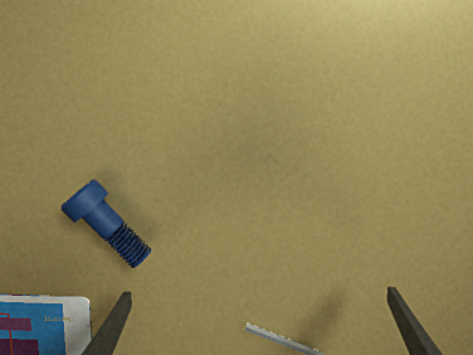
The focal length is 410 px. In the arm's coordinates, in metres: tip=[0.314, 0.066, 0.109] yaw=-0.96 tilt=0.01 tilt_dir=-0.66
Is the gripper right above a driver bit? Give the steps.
Driver bit: pixel (283, 340)
Where the gripper would land: (259, 257)
Error right in the picture ≈ 0.010 m
Error up in the picture ≈ -0.036 m
Picture right, in the arm's axes = (cos(yaw), sin(yaw)) = (cos(-0.96), sin(-0.96)) = (0.574, -0.819)
Picture up, in the arm's axes = (-sin(yaw), cos(yaw)) = (0.819, 0.574)
Move = error right · picture right + error up · picture up = 0.010 · (0.574, -0.819) + (-0.036) · (0.819, 0.574) = (-0.024, -0.029) m
Target = tip + move = (0.314, 0.066) + (-0.024, -0.029) = (0.290, 0.037) m
Length of the move = √((-0.024)² + (-0.029)²) = 0.038 m
Lined up (within 0.02 m)? 0.038 ≥ 0.02, so no
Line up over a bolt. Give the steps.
Bolt: pixel (106, 222)
Where the gripper would land: (259, 257)
Error right in the picture ≈ -0.055 m
Error up in the picture ≈ 0.023 m
Picture right, in the arm's axes = (cos(yaw), sin(yaw)) = (cos(-0.96), sin(-0.96)) = (0.574, -0.819)
Picture up, in the arm's axes = (-sin(yaw), cos(yaw)) = (0.819, 0.574)
Move = error right · picture right + error up · picture up = -0.055 · (0.574, -0.819) + 0.023 · (0.819, 0.574) = (-0.013, 0.058) m
Target = tip + move = (0.314, 0.066) + (-0.013, 0.058) = (0.301, 0.124) m
Length of the move = √((-0.013)² + 0.058²) = 0.059 m
Lined up before the move (within 0.02 m)? 0.059 ≥ 0.02, so no
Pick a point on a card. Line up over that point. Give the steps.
Card: pixel (14, 335)
Where the gripper would land: (259, 257)
Error right in the picture ≈ -0.101 m
Error up in the picture ≈ -0.033 m
Picture right, in the arm's axes = (cos(yaw), sin(yaw)) = (cos(-0.96), sin(-0.96)) = (0.574, -0.819)
Picture up, in the arm's axes = (-sin(yaw), cos(yaw)) = (0.819, 0.574)
Move = error right · picture right + error up · picture up = -0.101 · (0.574, -0.819) + (-0.033) · (0.819, 0.574) = (-0.085, 0.064) m
Target = tip + move = (0.314, 0.066) + (-0.085, 0.064) = (0.229, 0.130) m
Length of the move = √((-0.085)² + 0.064²) = 0.106 m
Lined up before the move (within 0.02 m)? 0.106 ≥ 0.02, so no
